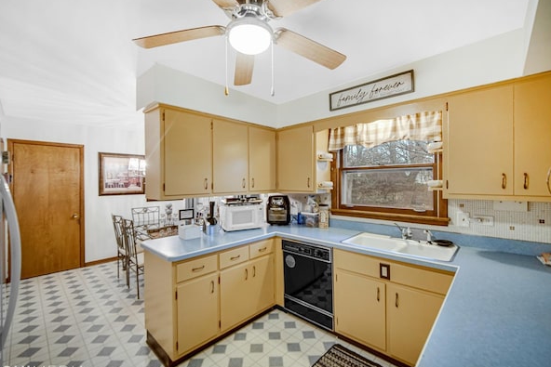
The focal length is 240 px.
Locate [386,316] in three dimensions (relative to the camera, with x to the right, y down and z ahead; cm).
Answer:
(87, 104, 187)

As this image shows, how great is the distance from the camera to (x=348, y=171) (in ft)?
9.48

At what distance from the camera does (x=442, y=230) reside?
6.95ft

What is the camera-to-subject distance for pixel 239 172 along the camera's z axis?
2772 millimetres

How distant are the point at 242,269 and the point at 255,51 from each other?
72.7 inches

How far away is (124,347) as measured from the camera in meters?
2.14

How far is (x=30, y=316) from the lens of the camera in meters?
2.65

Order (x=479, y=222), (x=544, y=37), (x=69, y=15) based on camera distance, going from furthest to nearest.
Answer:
(x=479, y=222) → (x=69, y=15) → (x=544, y=37)

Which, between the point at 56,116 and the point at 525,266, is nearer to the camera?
the point at 525,266

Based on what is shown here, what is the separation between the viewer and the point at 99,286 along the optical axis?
11.1 ft

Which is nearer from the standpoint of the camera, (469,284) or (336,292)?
(469,284)

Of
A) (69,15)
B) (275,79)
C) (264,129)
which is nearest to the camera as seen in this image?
(69,15)

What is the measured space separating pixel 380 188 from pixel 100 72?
301 cm

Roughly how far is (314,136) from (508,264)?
1965 mm

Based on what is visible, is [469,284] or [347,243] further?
[347,243]

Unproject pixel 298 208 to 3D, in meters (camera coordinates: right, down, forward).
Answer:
(0.30, 0.33, 3.20)

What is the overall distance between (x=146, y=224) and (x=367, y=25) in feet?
13.6

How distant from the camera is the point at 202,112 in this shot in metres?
2.45

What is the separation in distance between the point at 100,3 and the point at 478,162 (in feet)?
8.81

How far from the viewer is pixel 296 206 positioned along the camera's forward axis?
321 cm

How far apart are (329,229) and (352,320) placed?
3.16 feet

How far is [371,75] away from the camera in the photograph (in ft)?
7.75

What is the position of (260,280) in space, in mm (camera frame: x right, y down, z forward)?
(-158, 997, 2481)
